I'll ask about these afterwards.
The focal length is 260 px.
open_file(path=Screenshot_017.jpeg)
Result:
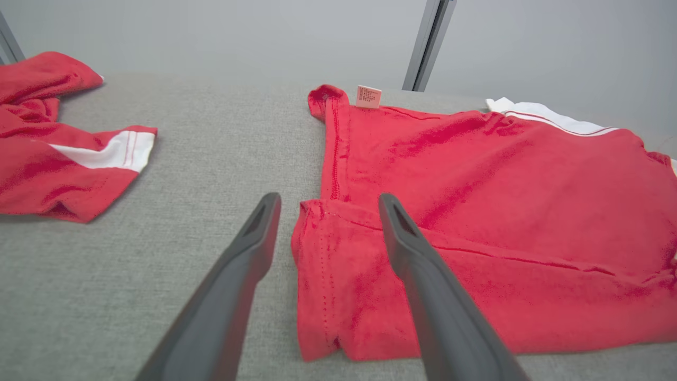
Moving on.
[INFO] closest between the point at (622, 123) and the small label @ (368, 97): the small label @ (368, 97)
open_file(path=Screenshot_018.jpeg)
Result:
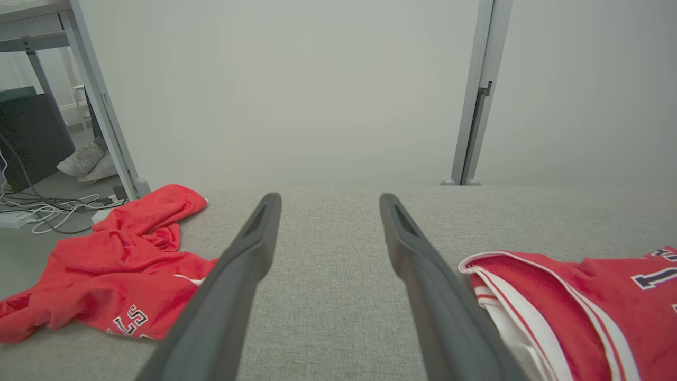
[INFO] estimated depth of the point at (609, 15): 20.5 inches
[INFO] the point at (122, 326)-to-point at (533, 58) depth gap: 14.7 inches
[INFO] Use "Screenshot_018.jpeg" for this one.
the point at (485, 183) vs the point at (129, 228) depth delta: 16.5 inches
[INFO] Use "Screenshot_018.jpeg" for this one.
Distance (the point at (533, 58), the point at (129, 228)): 32.7 inches
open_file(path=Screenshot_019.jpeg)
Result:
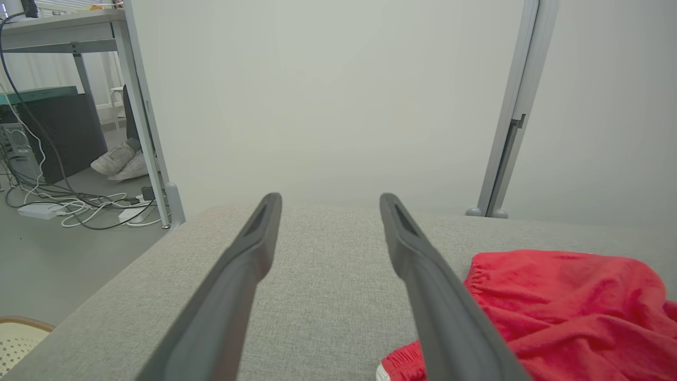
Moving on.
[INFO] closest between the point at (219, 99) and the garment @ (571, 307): the garment @ (571, 307)
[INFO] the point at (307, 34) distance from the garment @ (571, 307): 26.7 inches
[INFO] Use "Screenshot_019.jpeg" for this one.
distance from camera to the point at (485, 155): 26.1 inches
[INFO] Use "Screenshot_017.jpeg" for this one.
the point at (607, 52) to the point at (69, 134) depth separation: 16.6 inches
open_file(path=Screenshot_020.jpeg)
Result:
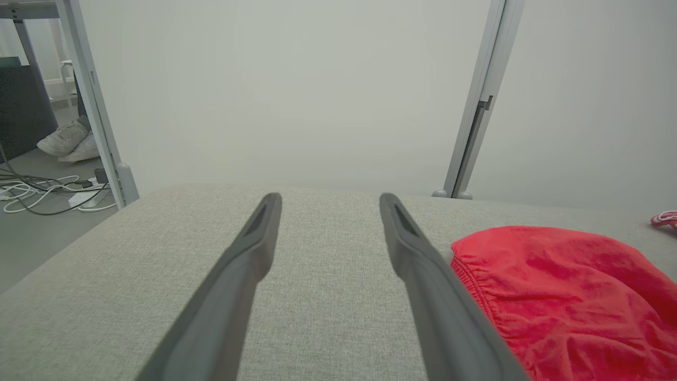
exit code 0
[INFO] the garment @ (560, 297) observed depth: 8.2 inches
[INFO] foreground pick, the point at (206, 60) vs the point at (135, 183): the point at (206, 60)
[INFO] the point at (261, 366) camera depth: 7.2 inches
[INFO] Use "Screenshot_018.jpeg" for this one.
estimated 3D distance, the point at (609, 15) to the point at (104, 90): 50.0 inches
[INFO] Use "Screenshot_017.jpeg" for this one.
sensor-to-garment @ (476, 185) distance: 8.3 inches
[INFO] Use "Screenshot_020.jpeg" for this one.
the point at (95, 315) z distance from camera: 8.3 inches
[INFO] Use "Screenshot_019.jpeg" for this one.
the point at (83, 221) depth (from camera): 42.4 inches
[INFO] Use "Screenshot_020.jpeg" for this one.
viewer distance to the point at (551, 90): 23.1 inches
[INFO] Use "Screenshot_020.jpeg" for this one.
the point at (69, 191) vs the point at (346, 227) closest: the point at (346, 227)
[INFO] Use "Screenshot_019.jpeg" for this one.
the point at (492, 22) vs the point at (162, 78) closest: the point at (492, 22)
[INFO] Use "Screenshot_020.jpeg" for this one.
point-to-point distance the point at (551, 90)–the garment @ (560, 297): 23.0 inches
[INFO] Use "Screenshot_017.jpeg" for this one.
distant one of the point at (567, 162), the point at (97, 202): the point at (567, 162)
